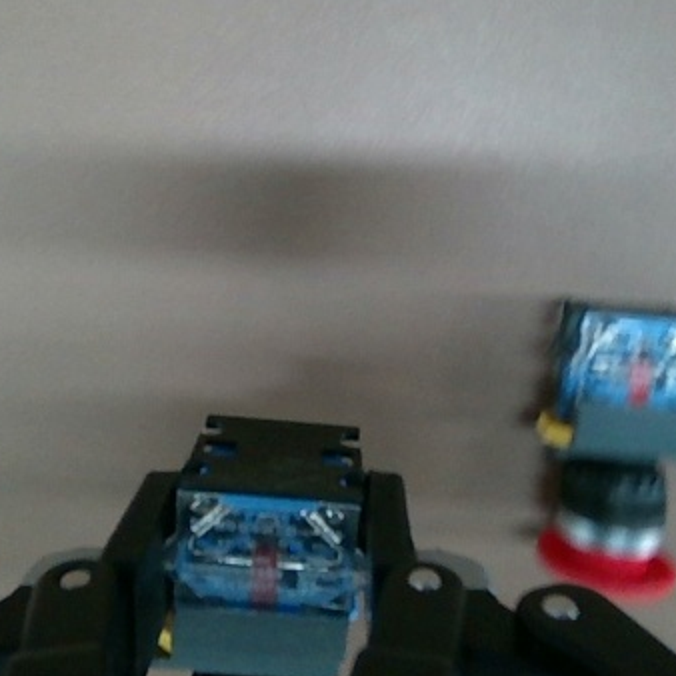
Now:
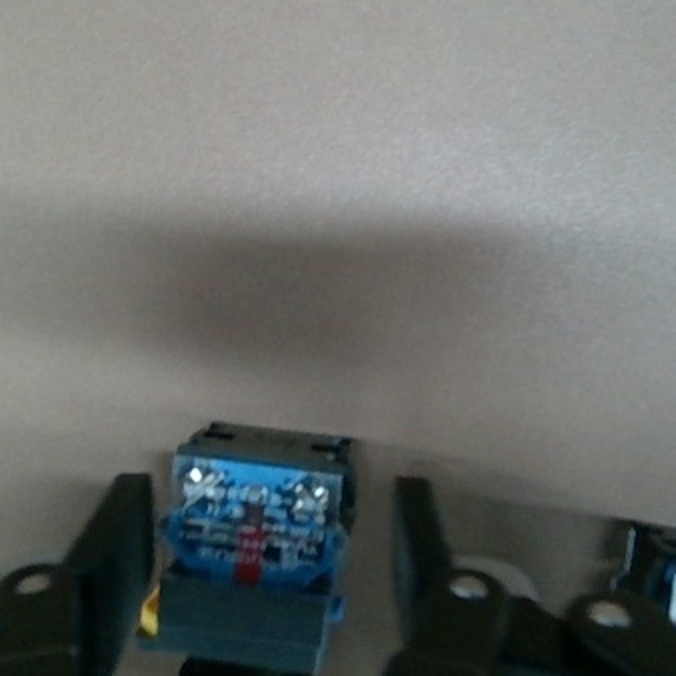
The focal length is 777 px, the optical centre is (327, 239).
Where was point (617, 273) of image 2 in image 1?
[541, 119]
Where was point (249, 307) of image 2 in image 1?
[270, 170]
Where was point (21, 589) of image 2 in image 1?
on the gripper
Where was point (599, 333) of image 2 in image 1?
[531, 165]
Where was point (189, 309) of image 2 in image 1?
[225, 176]
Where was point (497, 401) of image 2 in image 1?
[460, 222]
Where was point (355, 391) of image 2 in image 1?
[355, 225]
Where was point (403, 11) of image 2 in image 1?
out of view
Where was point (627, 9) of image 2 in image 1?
out of view
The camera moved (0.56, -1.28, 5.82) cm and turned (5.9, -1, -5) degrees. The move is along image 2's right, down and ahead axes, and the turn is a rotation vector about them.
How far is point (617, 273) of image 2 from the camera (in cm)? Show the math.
Same point in image 1: (541, 119)
Lens distortion: small
Without the rotation = (541, 119) rotated by (-5.9, 1, 5) degrees = (560, 219)
Shift in x = 560 - 617 = -57 px
Pixels from centre = 560 - 327 = 233 px
Depth = (focal length × move right - pixels from centre × move ahead) / shift = (777 × 0.56 - 233 × 5.82) / (-57) = (435.12 - 1356.06) / (-57) = -920.94 / (-57) = 16.2 cm
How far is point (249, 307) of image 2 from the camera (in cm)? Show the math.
Same point in image 1: (270, 170)
Lens distortion: small
Without the rotation = (270, 170) rotated by (-5.9, 1, 5) degrees = (287, 246)
Shift in y = 246 - 307 = -61 px
Pixels from centre = 246 - 239 = 7 px
Depth = (focal length × move down - pixels from centre × move ahead) / shift = (777 × (-1.28) - 7 × 5.82) / (-61) = (-994.56 - 40.74) / (-61) = -1035.3 / (-61) = 17.0 cm
